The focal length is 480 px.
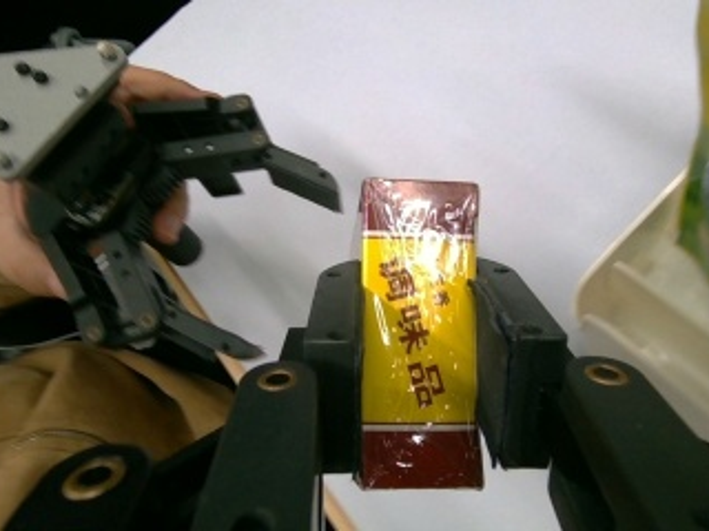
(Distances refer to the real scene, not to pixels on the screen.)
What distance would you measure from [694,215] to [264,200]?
292 millimetres

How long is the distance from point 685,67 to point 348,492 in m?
0.34

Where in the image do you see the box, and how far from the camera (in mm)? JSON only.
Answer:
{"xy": [419, 341], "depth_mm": 94}

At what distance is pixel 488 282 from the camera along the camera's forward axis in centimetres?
9.3

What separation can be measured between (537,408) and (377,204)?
50 millimetres

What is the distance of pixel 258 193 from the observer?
39.9cm

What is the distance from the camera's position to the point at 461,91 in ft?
1.20

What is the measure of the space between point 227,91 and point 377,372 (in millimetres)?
437

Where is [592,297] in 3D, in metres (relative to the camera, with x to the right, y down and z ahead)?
(0.118, 0.016, 0.234)

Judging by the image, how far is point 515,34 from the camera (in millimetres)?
368

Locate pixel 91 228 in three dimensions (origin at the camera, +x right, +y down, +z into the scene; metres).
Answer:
(-0.115, -0.016, 0.216)

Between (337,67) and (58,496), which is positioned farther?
(337,67)

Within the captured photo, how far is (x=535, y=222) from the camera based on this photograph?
11.89 inches

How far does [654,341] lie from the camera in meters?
0.24

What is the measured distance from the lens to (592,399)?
64mm

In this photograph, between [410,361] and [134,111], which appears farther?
[134,111]

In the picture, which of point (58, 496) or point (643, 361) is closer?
point (58, 496)

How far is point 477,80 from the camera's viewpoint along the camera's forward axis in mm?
364
